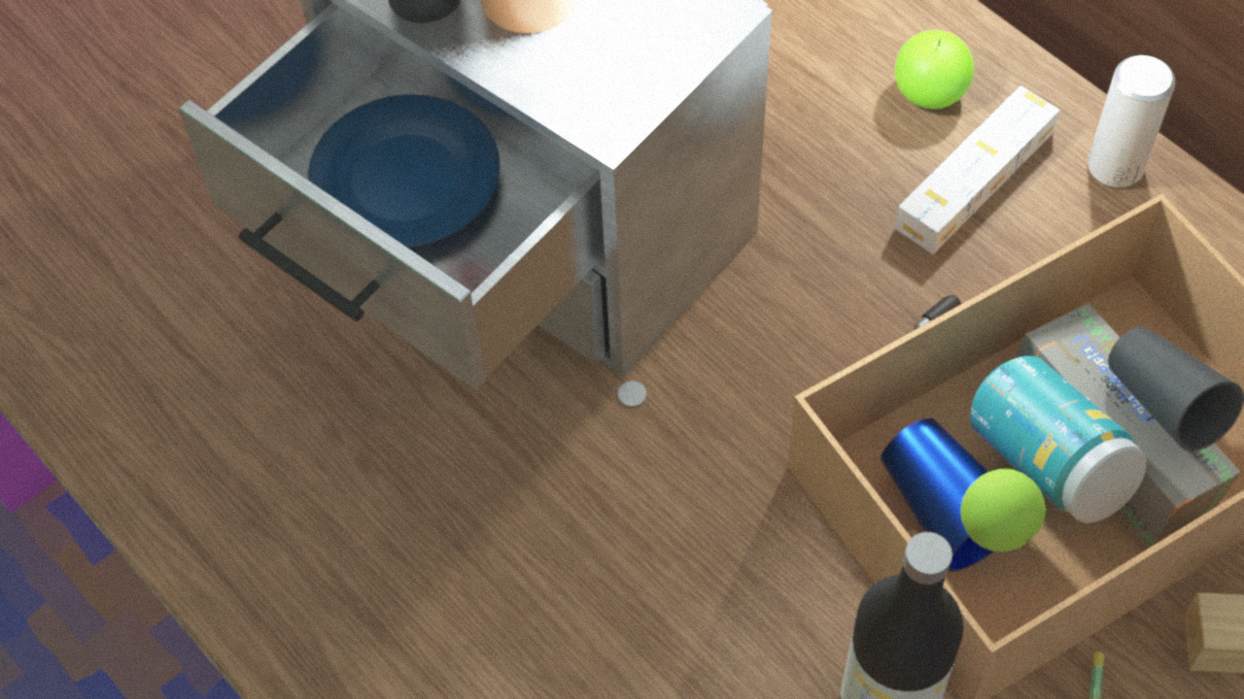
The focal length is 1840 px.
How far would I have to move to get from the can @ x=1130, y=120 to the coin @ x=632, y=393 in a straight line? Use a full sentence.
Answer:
The straight-line distance between the can @ x=1130, y=120 and the coin @ x=632, y=393 is 0.51 meters.
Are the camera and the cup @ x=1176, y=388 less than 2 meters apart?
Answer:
yes
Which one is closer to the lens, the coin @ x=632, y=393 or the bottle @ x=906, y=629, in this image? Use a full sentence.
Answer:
Weighing the coin @ x=632, y=393 against the bottle @ x=906, y=629 for camera distance, the nearer is the bottle.
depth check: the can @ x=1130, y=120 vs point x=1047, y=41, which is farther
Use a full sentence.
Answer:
Ranking the can @ x=1130, y=120 and point x=1047, y=41 by depth, the farther comes out as point x=1047, y=41.
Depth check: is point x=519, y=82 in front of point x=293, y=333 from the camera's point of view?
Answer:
yes
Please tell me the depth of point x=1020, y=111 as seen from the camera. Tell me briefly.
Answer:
The camera depth at point x=1020, y=111 is 1.74 meters.
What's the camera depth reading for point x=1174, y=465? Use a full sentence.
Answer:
In this image, the depth of point x=1174, y=465 is roughly 1.49 meters.
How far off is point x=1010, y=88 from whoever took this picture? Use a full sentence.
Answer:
The estimated depth of point x=1010, y=88 from the camera is 1.80 meters.
